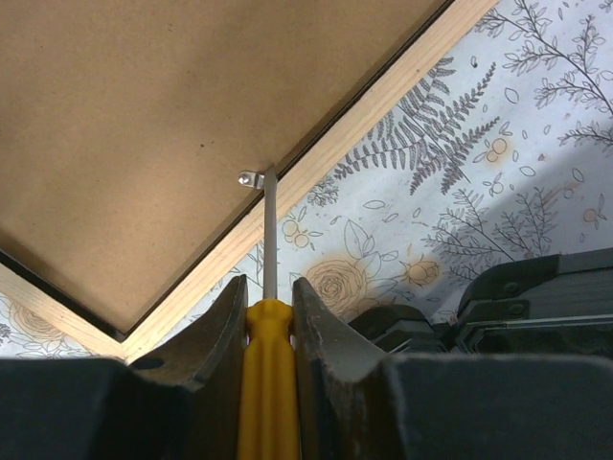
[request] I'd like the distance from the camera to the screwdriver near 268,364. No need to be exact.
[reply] 11 cm
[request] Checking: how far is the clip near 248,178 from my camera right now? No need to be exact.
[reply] 21 cm
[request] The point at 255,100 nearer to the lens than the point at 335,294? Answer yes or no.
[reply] Yes
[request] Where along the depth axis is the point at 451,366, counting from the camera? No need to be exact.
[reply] 3 cm
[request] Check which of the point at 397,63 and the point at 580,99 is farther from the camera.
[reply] The point at 580,99
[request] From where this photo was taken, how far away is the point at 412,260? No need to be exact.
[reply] 26 cm
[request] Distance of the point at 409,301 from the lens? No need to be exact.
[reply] 27 cm
